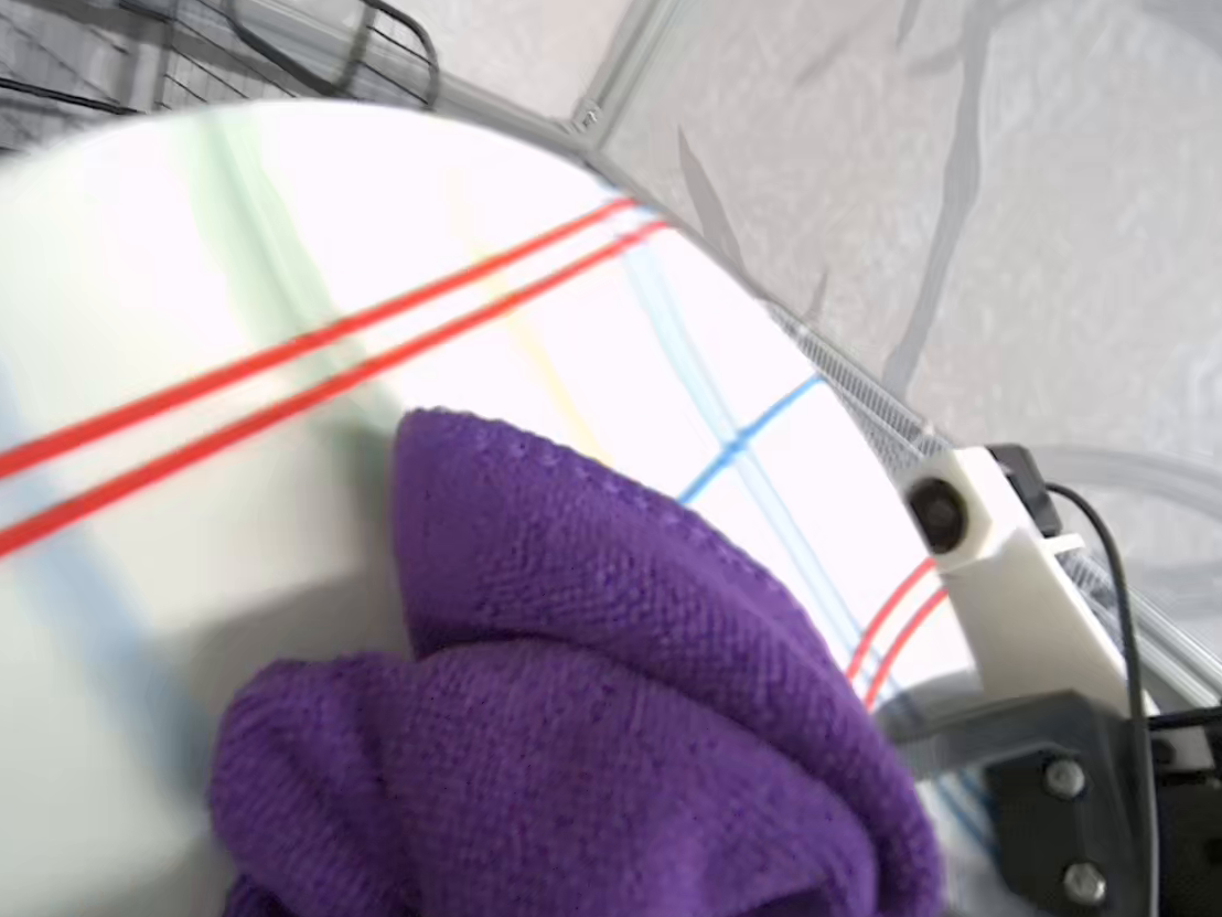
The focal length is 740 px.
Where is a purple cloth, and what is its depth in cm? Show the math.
Pixel: (620, 782)
Edge pixels: (216, 761), (941, 876)
Size in the image = √((941 - 216)² + (876 - 761)²) = 734 px
Physical size ≈ 7.7 cm
Distance = focal length · physical size / size in the image = 740 · 7.7 / 734 = 7.8 cm
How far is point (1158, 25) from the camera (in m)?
0.517
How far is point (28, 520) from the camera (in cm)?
7.5
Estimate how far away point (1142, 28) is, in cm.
52.2
